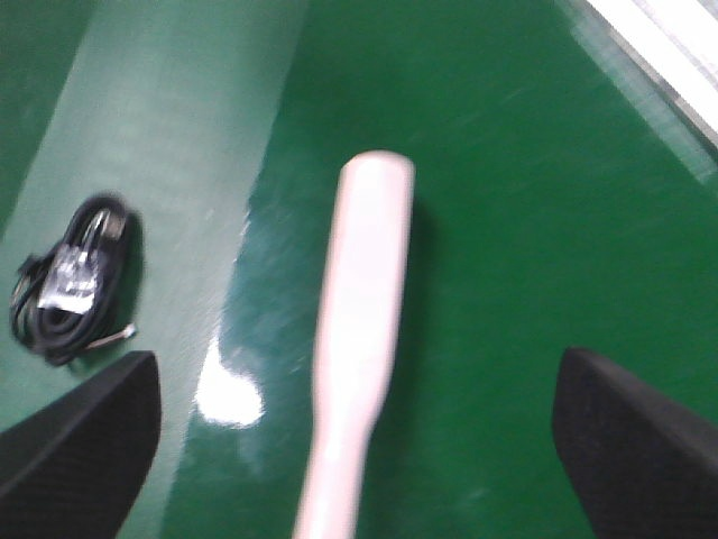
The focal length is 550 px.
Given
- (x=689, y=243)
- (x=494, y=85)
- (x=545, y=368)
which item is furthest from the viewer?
(x=494, y=85)

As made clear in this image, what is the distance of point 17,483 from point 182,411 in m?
0.266

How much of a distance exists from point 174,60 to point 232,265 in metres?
0.159

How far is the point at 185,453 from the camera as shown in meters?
0.316

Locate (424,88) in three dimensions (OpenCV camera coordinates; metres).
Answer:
(0.045, -0.113, 0.387)

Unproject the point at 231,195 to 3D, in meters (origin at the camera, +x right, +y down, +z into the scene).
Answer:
(-0.083, -0.036, 0.364)

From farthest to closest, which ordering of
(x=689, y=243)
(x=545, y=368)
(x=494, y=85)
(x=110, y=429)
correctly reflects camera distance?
(x=494, y=85)
(x=689, y=243)
(x=545, y=368)
(x=110, y=429)

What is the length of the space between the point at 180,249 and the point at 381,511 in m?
0.197

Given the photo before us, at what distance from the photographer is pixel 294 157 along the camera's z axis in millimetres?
371

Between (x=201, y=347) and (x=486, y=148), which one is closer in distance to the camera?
(x=201, y=347)

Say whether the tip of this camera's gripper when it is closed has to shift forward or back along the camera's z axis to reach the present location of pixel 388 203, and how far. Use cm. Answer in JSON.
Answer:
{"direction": "forward", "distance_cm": 17.9}

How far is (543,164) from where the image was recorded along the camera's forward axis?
366mm

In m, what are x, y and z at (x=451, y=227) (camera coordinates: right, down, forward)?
(0.059, -0.015, 0.354)

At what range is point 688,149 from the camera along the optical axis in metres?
0.368

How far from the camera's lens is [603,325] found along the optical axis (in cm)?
33.3

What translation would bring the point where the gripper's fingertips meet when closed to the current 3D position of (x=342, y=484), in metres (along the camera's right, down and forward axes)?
(-0.007, 0.074, 0.128)

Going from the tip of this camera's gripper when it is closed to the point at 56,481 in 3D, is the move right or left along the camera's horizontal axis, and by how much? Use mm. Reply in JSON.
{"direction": "left", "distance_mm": 44}

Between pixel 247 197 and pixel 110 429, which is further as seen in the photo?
pixel 247 197

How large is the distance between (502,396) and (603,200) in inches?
5.60

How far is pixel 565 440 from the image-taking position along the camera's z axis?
116 mm

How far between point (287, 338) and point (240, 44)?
0.215 meters

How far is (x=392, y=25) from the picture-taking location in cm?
40.4

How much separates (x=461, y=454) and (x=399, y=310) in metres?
0.088

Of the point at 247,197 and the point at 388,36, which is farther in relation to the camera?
the point at 388,36

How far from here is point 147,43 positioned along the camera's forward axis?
398 millimetres

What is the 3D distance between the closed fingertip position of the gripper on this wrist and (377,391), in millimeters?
155

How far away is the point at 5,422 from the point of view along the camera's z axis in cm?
32.6
